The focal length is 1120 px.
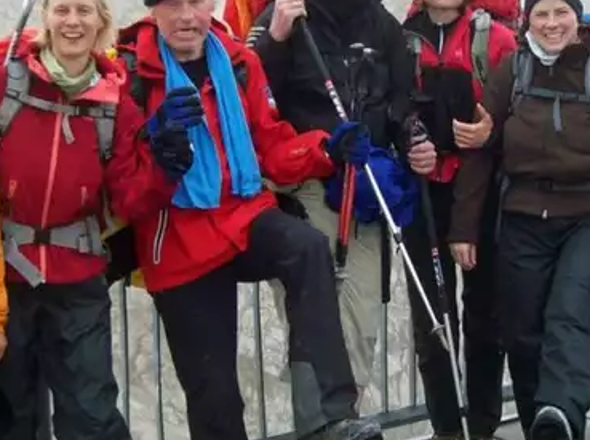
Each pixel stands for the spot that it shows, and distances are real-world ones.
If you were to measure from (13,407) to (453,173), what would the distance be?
2.26 meters

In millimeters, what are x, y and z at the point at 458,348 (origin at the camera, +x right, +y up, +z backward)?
(837, -657, -5701)

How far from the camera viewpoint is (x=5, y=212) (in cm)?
417

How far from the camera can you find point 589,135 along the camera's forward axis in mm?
4866

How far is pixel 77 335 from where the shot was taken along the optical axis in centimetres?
431

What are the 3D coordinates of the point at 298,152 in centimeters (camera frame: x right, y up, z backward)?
(1, 27, -454)

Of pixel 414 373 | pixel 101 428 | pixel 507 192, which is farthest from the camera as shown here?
pixel 414 373

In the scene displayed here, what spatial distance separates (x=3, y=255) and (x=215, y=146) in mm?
884

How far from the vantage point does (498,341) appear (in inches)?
218

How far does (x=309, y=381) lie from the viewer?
13.8 ft

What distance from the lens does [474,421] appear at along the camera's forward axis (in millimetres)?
5696

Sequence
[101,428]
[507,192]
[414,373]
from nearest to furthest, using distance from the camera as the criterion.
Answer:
[101,428]
[507,192]
[414,373]

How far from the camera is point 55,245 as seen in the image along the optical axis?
13.8 feet

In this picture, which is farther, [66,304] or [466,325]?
[466,325]

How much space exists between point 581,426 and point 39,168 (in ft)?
8.26

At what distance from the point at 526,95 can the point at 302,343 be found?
1627mm

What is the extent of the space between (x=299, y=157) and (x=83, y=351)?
3.73 feet

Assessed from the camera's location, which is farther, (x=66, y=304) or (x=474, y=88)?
(x=474, y=88)

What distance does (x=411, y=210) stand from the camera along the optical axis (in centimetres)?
517

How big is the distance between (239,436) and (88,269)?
0.89 meters

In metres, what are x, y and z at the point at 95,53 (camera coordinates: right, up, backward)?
(-0.74, 0.62, -4.22)

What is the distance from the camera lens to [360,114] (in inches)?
193
